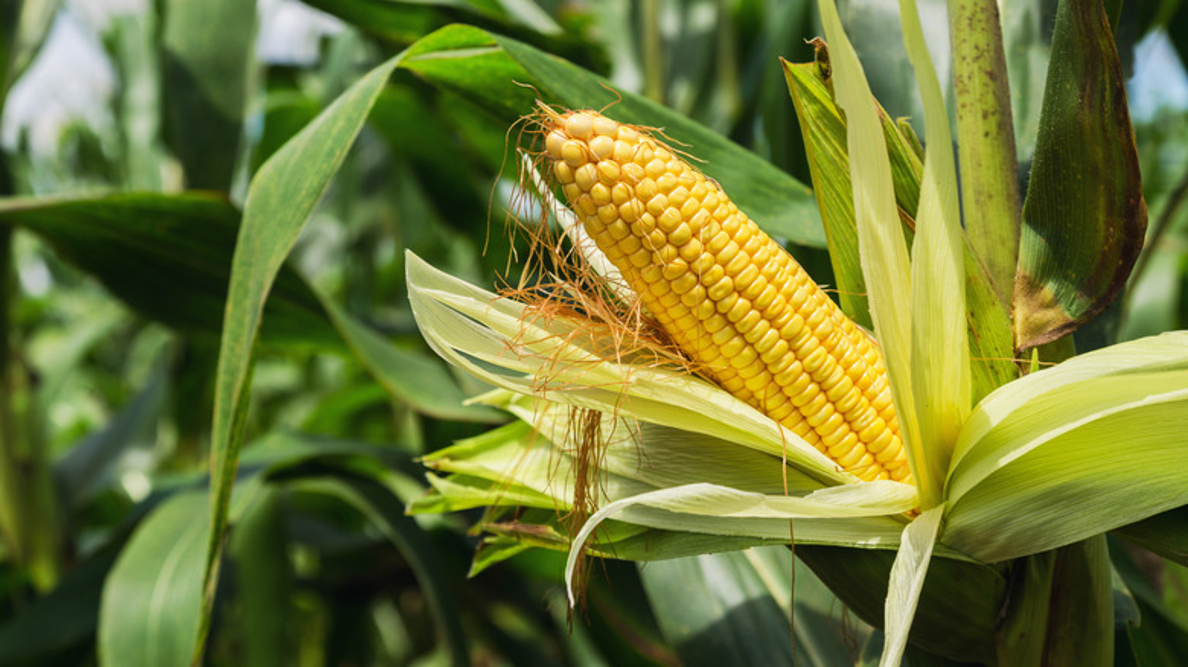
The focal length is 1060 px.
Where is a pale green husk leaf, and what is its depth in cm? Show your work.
Position in the image: (754, 509)
Endpoints: (578, 533), (913, 494)
Size in the image = √((913 − 578)² + (533 − 494)²) = 337 px
True size ≈ 10.7 cm
Distance from the camera = focal length × true size / size in the image = 1060 × 10.7 / 337 = 33.7 cm
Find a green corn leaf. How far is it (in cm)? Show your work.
Position in the image: (259, 271)
Endpoints: (200, 641), (378, 66)
Size in the image = √((378 − 200)² + (641 − 66)²) = 602 px
True size ≈ 23.3 cm
Distance from the camera = focal length × true size / size in the image = 1060 × 23.3 / 602 = 41.0 cm
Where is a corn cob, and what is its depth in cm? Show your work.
Position in the image: (728, 293)
Endpoints: (542, 107), (908, 478)
Size in the image = √((908 − 542)² + (478 − 107)²) = 521 px
True size ≈ 17.6 cm
Distance from the camera = focal length × true size / size in the image = 1060 × 17.6 / 521 = 35.8 cm
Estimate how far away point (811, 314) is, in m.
0.363
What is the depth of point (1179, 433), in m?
0.319
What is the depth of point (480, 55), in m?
0.464
